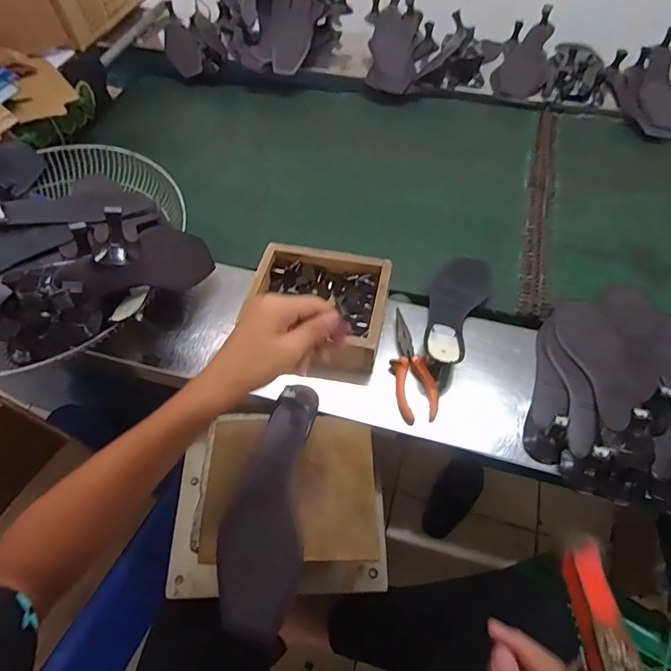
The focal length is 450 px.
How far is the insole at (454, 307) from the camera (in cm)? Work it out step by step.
Edges: (473, 259), (429, 359)
Real span parallel to the image plane: about 15.4 cm
Span in pixels = sqrt((473 - 429)^2 + (359 - 259)^2) = 109 px
Distance from the camera = focal length * real span / span in pixels = 450 * 15.4 / 109 = 63.6 cm
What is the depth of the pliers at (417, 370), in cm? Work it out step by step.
Edges: (397, 308), (432, 421)
Real span parallel to the image plane: about 15.7 cm
Span in pixels = sqrt((432 - 397)^2 + (421 - 308)^2) = 118 px
Distance from the camera = focal length * real span / span in pixels = 450 * 15.7 / 118 = 59.9 cm
